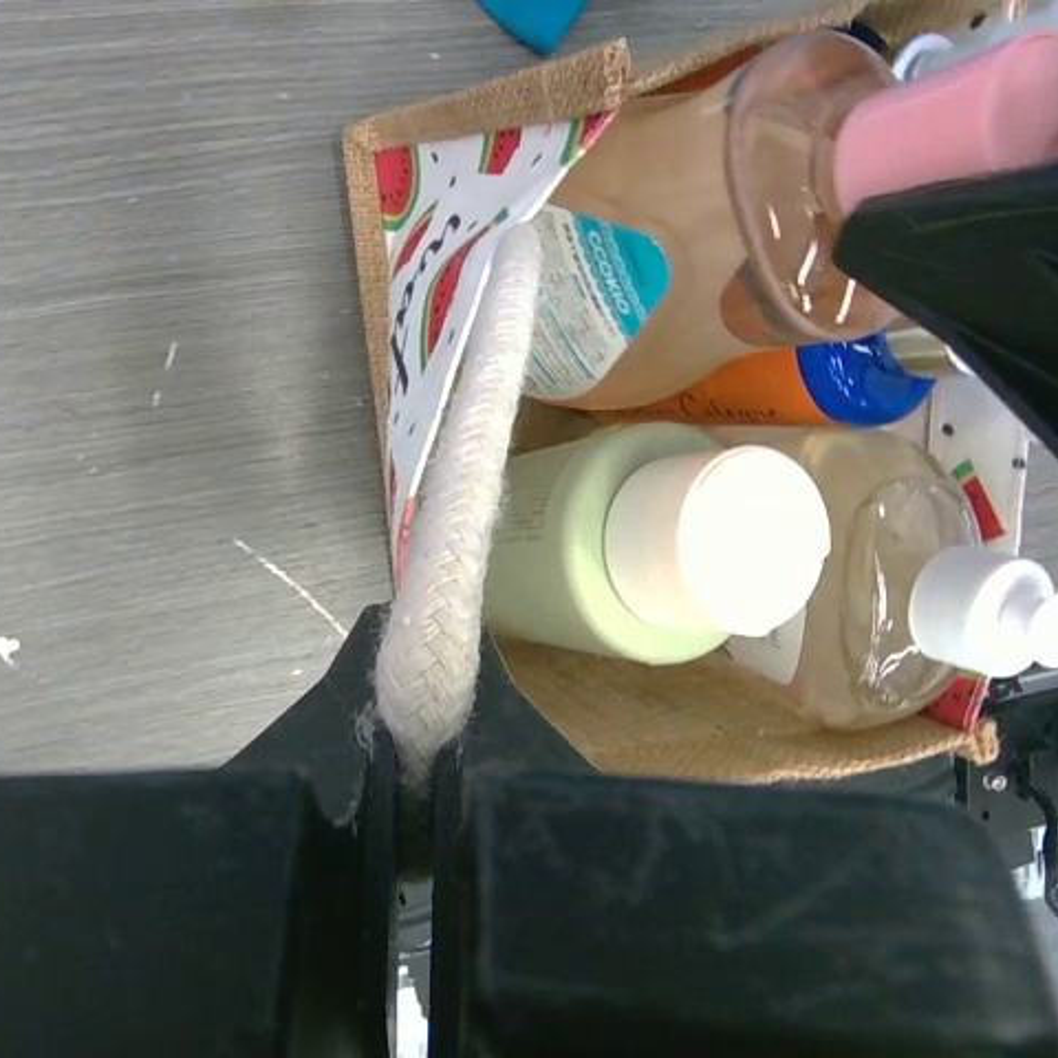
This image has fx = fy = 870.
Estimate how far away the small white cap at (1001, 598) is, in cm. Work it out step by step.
Real span ≈ 3.1 cm
Edges: (983, 673), (1013, 553)
Span in the image = √((1013 - 983)² + (673 - 553)²) = 124 px
Distance = focal length · real span / span in the image = 870 · 3.1 / 124 = 21.8 cm
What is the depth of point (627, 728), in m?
0.250
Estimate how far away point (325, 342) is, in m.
0.340
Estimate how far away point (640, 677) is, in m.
0.272
